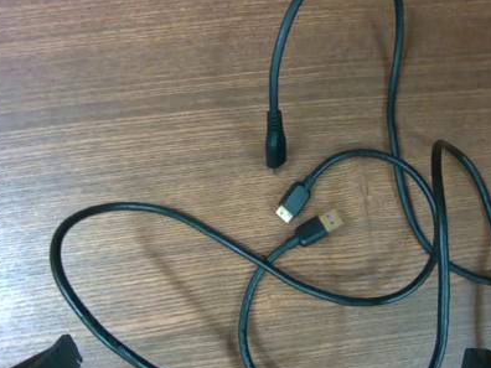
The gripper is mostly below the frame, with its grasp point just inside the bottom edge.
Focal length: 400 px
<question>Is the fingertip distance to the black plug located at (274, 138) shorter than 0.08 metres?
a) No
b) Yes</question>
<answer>a</answer>
